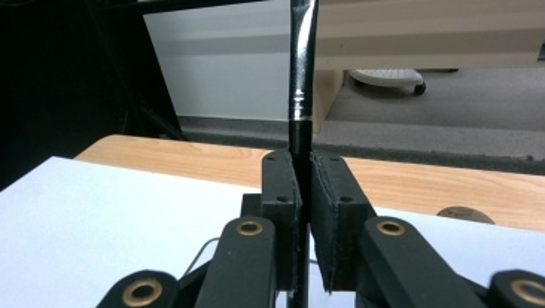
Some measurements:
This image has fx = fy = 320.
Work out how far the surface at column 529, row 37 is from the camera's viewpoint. Approximately 103.1cm
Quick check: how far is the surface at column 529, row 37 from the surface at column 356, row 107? Approximately 75.8cm
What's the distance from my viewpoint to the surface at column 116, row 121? Approximately 150.2cm
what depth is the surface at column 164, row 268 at Approximately 28.1cm
